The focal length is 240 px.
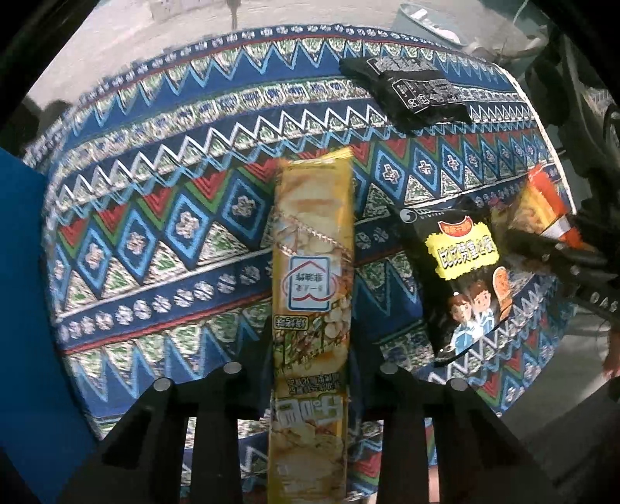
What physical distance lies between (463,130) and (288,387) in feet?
0.80

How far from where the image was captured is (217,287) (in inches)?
4.62

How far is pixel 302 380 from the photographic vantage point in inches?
3.47

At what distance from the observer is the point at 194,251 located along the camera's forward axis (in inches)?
4.66

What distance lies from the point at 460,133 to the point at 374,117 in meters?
0.09

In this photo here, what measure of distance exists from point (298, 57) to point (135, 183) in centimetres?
15.9

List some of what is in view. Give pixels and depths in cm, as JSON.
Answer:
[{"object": "long yellow packet", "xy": [312, 271], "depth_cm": 9.4}, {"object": "patterned tablecloth", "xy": [155, 217], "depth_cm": 11.6}]

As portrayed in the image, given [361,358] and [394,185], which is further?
[394,185]

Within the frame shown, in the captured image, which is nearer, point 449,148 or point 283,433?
point 283,433

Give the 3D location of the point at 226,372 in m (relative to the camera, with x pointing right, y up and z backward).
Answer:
(-0.029, -0.039, -0.074)

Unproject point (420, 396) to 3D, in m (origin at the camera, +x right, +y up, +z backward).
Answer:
(0.035, -0.042, -0.060)

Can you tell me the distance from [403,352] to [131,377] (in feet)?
0.52

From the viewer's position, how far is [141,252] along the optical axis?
112 millimetres

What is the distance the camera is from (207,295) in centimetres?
11.6

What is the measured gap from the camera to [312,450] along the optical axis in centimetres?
8.1

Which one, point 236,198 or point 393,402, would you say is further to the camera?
point 236,198

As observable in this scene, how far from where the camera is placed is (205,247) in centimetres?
12.0

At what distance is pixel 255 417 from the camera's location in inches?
2.49
